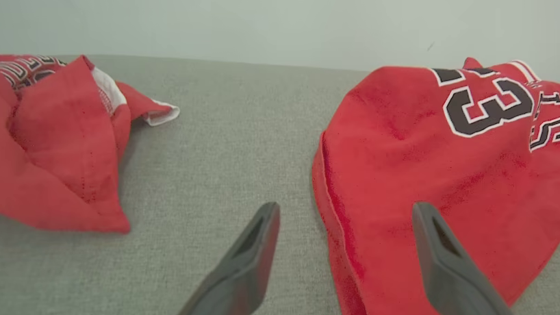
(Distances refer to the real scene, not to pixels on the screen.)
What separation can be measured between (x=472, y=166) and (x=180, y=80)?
28.5 centimetres

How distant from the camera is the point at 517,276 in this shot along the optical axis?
0.170m

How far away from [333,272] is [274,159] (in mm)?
104

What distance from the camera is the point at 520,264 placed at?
0.572 ft

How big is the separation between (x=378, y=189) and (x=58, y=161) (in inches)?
7.15

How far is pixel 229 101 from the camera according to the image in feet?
1.058

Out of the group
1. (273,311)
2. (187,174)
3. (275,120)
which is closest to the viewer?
(273,311)

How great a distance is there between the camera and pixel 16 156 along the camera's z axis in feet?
0.601

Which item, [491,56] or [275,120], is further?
[491,56]

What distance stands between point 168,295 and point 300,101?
215 mm

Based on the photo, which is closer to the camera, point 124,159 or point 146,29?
point 124,159

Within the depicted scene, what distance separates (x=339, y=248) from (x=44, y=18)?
58.8cm

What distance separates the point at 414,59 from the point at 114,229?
1.883 ft

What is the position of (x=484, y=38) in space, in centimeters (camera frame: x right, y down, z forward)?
(37.9, -22.6, 58.1)

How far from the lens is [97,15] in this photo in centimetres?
55.3

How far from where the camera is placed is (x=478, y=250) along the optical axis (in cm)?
18.2

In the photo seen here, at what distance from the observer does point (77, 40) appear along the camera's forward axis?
1.878 feet

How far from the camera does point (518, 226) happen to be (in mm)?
191

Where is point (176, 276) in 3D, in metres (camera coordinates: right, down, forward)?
(-0.054, 0.062, 0.181)

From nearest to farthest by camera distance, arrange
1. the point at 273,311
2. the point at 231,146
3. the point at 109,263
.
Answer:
the point at 273,311
the point at 109,263
the point at 231,146

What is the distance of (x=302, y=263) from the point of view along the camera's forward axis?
0.604 feet

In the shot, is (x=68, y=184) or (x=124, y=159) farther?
(x=124, y=159)

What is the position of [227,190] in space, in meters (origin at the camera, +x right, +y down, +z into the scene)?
(-0.034, 0.022, 0.226)
